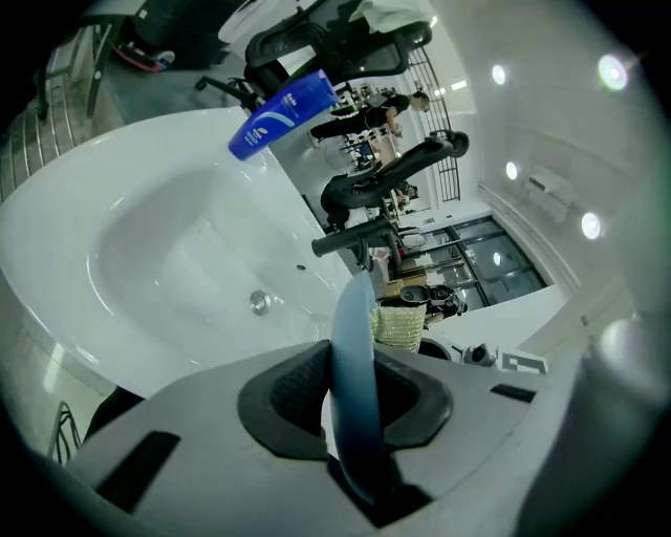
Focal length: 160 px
Question: Report the depth value at the spot at pixel (260,243).
Answer: around 29.6 cm

Question: Does the spot at pixel (409,253) sit beyond the 280 cm mark from the camera? (yes/no)
Answer: yes

Question: For the log: distance between the spot at pixel (409,253) and the spot at pixel (412,310)?
Answer: around 528.3 cm

Question: Please tell me whether the spot at pixel (345,374) or the spot at pixel (215,209) is farther from the camera.
Answer: the spot at pixel (215,209)

Question: Need to know if the spot at pixel (265,330) is further from the camera than the spot at pixel (214,374). (yes/no)
Answer: yes

Question: What is the distance between the camera and the spot at pixel (412,310)?
Answer: around 15.2 cm

Question: How far is the spot at pixel (260,243) from the spot at pixel (265,330)?
Answer: around 20.0 cm

Question: Based on this photo, what's the distance between the spot at pixel (214,374) and the spot at pixel (215,209)?
Answer: around 26.7 cm

